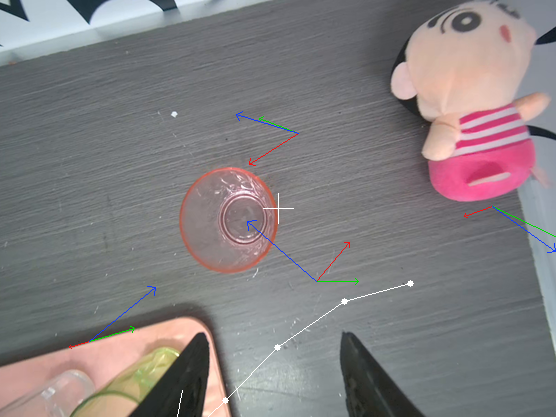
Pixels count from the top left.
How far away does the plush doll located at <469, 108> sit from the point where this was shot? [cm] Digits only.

22.3

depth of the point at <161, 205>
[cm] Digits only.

29.1

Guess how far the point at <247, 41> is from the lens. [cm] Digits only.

29.8

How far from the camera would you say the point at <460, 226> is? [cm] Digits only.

28.3

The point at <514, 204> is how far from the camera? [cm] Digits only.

28.3

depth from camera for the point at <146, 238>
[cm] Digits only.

29.0

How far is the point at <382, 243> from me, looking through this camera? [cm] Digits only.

28.4

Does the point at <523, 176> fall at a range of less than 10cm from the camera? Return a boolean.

False

